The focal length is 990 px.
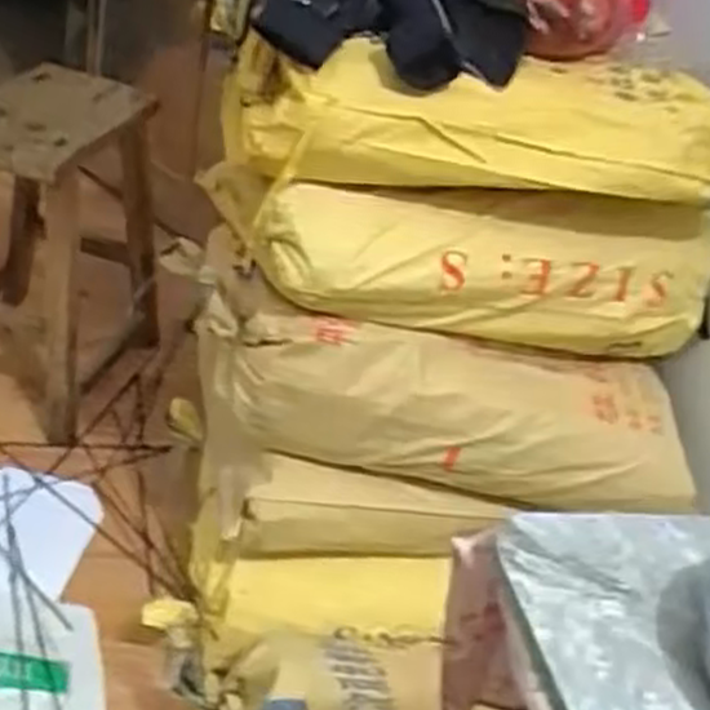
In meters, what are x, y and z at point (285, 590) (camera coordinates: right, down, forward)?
(-0.091, 0.307, 1.324)

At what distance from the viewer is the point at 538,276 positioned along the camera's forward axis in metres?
1.234

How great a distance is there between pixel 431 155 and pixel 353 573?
576mm

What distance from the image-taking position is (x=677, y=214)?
1277mm

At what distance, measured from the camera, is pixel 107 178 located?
2.671m

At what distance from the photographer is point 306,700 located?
106.0 centimetres

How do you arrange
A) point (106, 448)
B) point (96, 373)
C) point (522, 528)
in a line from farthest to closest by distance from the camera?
point (96, 373), point (106, 448), point (522, 528)

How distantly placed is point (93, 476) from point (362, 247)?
812 mm

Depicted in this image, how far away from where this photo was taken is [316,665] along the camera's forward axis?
3.606ft

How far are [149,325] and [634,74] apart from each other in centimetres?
117.9

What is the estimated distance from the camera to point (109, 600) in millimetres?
1453

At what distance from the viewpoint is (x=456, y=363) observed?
1231 mm

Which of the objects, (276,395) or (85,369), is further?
(85,369)

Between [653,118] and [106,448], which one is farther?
[106,448]

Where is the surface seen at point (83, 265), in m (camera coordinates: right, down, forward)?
(-0.571, -0.190, 2.047)

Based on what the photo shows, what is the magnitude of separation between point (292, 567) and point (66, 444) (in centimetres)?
62.3

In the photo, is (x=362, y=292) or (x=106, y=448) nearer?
(x=362, y=292)

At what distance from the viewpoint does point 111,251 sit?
78.89 inches

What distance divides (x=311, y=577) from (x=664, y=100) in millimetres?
763

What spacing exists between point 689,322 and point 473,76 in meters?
0.469

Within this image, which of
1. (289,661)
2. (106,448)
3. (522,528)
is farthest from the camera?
(106,448)

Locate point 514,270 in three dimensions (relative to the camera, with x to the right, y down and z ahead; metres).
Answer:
(0.196, -0.105, 1.216)

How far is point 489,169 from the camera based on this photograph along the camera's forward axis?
3.657 feet
